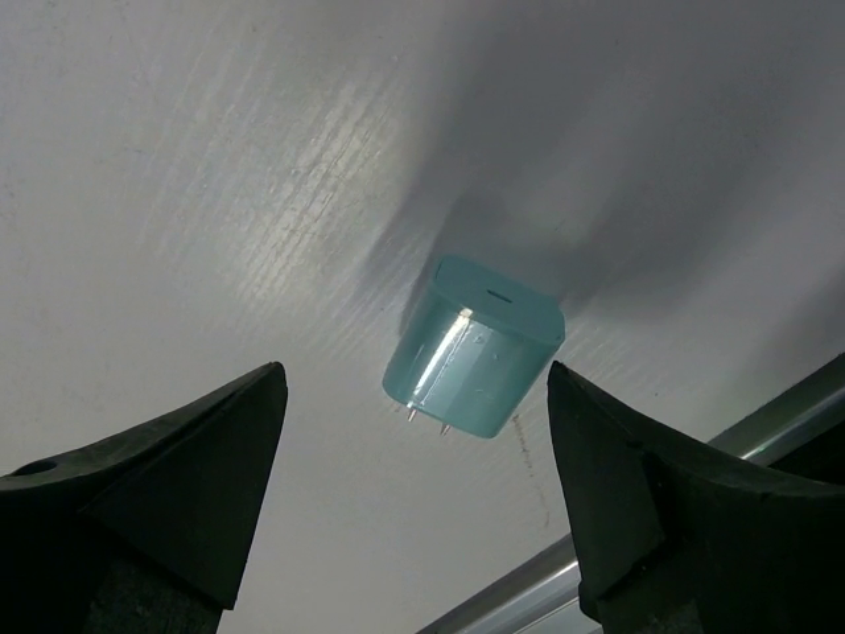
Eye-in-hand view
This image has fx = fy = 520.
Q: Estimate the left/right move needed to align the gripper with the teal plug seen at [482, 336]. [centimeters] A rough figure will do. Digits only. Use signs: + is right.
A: 2
